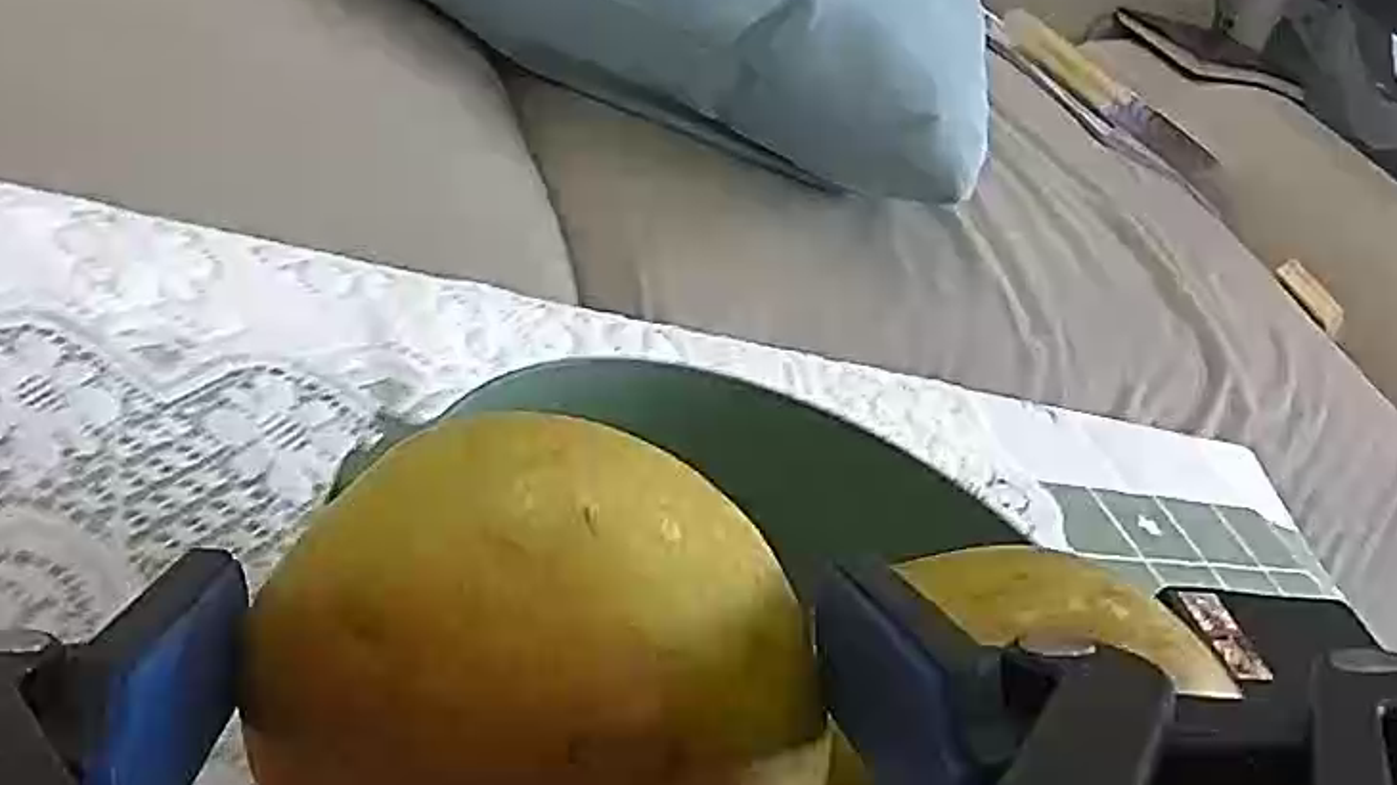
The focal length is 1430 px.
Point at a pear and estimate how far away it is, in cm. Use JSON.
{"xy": [531, 686], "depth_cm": 12.3}
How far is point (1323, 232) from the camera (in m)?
1.143
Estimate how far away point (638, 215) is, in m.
0.703
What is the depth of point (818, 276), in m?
0.708
